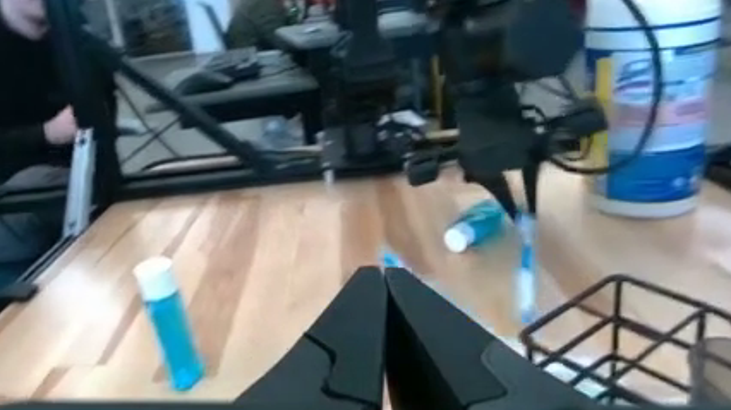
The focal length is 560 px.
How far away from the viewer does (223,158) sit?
837 millimetres

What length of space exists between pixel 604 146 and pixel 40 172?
769mm

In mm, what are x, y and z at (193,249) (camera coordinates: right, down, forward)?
(-185, 48, 589)

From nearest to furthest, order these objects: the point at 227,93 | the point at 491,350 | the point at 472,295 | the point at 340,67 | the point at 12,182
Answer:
the point at 491,350, the point at 472,295, the point at 340,67, the point at 12,182, the point at 227,93

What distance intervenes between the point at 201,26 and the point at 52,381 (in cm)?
454.4

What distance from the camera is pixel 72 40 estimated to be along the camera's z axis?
676 mm

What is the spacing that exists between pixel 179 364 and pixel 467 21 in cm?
33.0

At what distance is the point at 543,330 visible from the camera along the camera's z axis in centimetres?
40.6

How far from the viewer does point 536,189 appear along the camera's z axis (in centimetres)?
53.6

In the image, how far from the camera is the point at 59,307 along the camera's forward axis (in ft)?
1.627

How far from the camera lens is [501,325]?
0.417m

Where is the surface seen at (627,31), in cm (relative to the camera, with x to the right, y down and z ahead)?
(22.8, -15.2, 49.9)

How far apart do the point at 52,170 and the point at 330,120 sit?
42.9 cm

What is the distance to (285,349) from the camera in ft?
1.351

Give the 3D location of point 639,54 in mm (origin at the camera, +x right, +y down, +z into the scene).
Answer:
(238, -132, 498)

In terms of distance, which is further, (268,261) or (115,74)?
(115,74)

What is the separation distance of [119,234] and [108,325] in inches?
8.43

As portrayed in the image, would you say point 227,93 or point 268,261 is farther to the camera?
point 227,93

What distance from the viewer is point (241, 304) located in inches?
18.68

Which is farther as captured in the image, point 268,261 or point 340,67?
point 340,67

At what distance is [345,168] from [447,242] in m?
0.250

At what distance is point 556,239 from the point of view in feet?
1.750

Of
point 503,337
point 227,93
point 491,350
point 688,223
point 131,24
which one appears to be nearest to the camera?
point 491,350
